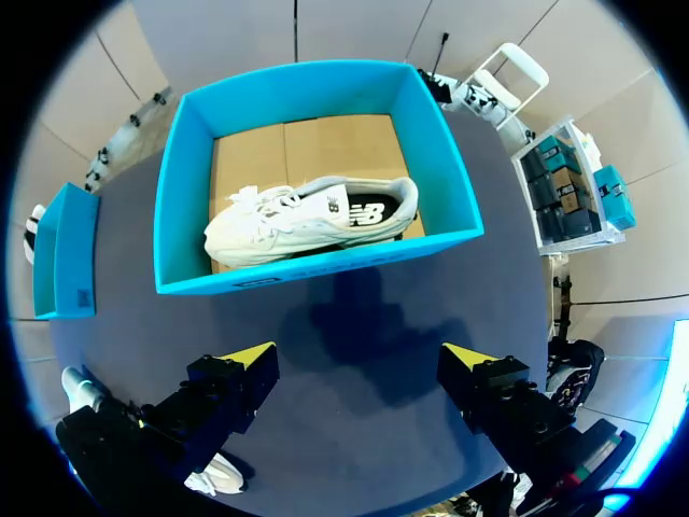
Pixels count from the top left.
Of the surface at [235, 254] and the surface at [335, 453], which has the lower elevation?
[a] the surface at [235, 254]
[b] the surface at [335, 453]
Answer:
[b]
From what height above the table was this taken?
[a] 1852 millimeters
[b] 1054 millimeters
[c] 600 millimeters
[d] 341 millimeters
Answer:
[d]
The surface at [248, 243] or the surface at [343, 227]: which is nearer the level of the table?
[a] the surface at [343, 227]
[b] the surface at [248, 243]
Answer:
[b]
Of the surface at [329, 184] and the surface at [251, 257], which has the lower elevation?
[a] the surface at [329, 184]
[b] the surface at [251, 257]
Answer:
[b]
